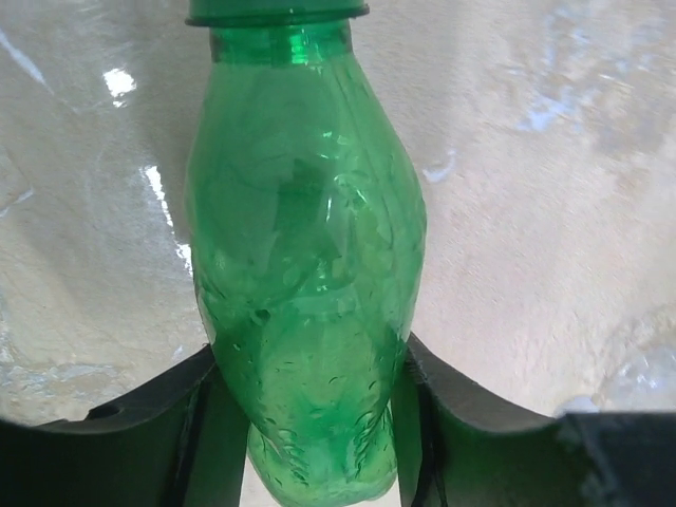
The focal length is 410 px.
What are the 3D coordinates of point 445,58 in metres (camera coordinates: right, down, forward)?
(0.033, -0.065, 0.133)

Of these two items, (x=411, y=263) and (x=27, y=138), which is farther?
(x=27, y=138)

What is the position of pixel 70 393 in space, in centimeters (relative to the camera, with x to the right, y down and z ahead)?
(-11.5, 5.7, 17.0)

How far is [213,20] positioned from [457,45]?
9.2 cm

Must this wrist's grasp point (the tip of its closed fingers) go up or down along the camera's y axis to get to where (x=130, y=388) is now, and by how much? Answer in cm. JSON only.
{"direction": "down", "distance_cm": 3.3}

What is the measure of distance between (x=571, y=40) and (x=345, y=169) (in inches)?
4.66

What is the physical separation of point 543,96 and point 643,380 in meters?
0.260

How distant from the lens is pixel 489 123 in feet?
0.493

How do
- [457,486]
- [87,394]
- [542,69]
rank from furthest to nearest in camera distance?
[87,394]
[542,69]
[457,486]

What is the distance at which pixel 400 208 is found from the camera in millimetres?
82

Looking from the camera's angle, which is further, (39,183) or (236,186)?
(39,183)

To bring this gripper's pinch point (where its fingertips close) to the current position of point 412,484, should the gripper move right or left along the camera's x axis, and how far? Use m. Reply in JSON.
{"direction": "right", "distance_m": 0.024}

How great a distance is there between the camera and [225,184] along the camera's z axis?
0.075 m

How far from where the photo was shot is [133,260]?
0.144m

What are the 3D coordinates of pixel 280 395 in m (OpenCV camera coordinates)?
(-0.015, 0.031, 0.093)

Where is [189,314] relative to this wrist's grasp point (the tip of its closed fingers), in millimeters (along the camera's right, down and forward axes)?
(-54, -2, 15)

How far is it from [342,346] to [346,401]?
1.8cm

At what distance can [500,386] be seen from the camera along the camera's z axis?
254 mm

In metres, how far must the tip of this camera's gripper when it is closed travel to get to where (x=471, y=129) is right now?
0.090

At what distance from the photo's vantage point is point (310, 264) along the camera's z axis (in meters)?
0.076

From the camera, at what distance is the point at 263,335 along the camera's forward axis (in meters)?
0.084

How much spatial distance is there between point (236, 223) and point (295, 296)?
17 mm

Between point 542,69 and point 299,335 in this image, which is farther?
point 542,69

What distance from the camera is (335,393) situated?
93 millimetres

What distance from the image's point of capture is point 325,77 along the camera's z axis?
7.2 centimetres

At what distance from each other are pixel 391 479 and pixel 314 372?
2.49 inches

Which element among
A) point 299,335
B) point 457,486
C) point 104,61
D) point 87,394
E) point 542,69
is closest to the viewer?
point 457,486
